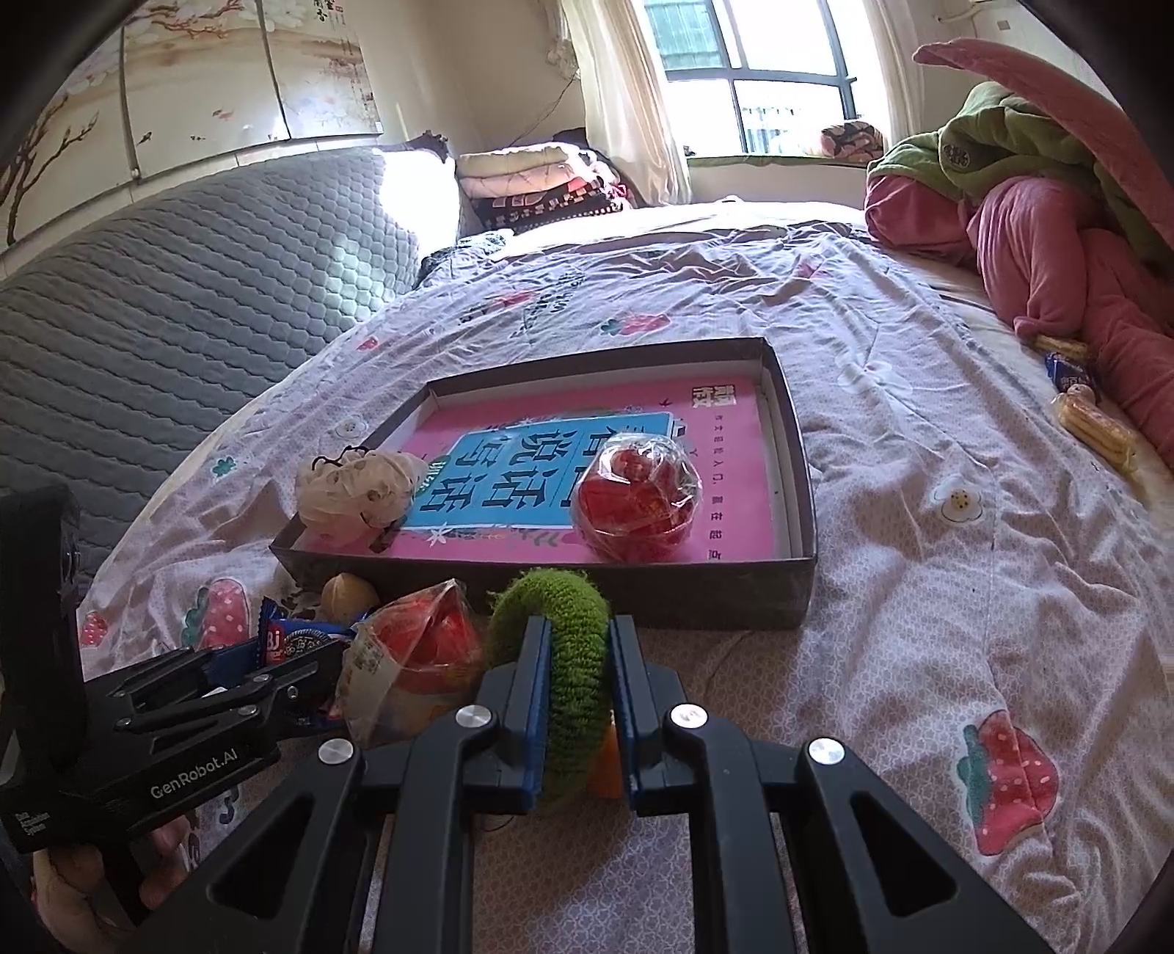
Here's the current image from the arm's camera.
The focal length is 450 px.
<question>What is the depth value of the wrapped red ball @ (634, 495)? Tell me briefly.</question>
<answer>The wrapped red ball @ (634, 495) has a depth from the camera of 158 mm.</answer>
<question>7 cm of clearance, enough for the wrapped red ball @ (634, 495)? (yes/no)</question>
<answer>Yes.</answer>
